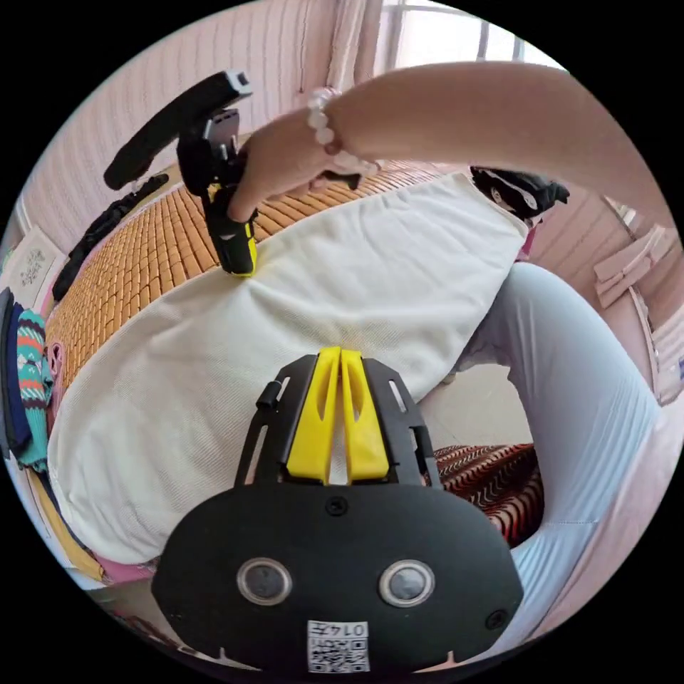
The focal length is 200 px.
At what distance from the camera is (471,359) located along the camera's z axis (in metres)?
0.449

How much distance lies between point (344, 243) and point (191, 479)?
0.980 ft

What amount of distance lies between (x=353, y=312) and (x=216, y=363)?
0.136 meters

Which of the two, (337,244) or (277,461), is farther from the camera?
(337,244)

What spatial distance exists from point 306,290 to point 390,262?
0.108 meters

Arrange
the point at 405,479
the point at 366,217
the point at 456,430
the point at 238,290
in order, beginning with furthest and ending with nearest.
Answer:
the point at 456,430, the point at 366,217, the point at 238,290, the point at 405,479

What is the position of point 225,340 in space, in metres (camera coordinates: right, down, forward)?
(-0.112, -0.007, 0.169)

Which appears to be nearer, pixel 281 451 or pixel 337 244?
pixel 281 451

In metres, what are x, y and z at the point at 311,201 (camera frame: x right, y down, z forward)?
(-0.063, -0.272, 0.312)

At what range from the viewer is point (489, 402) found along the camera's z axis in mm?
694

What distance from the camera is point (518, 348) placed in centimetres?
23.7

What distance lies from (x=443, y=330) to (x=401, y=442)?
0.151 meters

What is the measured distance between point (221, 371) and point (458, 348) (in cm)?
22.5

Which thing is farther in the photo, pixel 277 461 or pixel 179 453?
pixel 179 453

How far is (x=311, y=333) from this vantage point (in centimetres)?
17.9

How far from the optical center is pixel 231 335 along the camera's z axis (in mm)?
172

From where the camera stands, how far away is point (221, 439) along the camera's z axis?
0.429ft

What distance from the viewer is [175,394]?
0.464ft

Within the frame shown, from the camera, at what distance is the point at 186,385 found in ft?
0.477

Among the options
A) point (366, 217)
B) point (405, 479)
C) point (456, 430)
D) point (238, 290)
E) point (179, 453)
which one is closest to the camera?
point (405, 479)

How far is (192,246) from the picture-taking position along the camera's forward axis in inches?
10.50

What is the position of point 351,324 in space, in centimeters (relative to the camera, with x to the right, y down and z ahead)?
(0.6, -2.2, 18.5)

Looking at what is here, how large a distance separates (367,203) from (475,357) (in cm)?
40.4
